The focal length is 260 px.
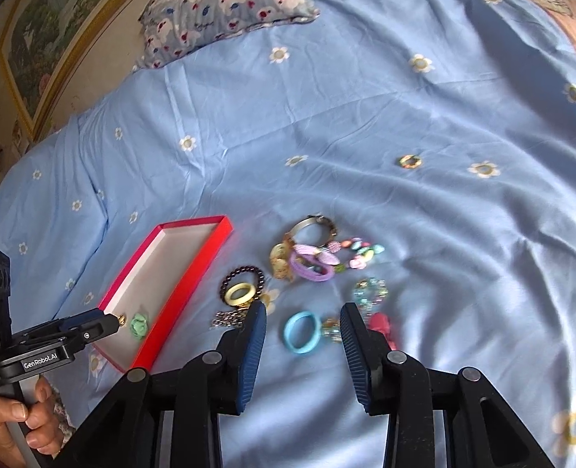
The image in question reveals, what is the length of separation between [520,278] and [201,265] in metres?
0.382

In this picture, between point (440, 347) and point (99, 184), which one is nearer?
point (440, 347)

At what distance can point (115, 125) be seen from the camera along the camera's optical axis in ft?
2.235

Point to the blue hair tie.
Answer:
[301,332]

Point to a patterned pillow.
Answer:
(227, 3)

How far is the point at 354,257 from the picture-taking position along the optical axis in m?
0.251

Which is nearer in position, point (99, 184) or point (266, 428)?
point (266, 428)

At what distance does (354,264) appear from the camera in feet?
0.810

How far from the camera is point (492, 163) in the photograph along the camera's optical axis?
0.263 meters

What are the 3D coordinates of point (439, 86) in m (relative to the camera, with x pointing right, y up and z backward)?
(0.282, 0.283, -0.368)

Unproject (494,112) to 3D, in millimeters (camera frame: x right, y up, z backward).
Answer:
(363, 222, -311)

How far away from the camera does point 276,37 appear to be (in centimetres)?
49.6

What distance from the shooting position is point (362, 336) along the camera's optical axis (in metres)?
0.087

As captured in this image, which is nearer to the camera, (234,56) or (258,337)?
(258,337)

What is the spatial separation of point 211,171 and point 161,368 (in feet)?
1.629

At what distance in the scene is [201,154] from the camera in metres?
0.623

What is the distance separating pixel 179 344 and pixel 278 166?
0.371 m

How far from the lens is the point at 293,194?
38.6cm
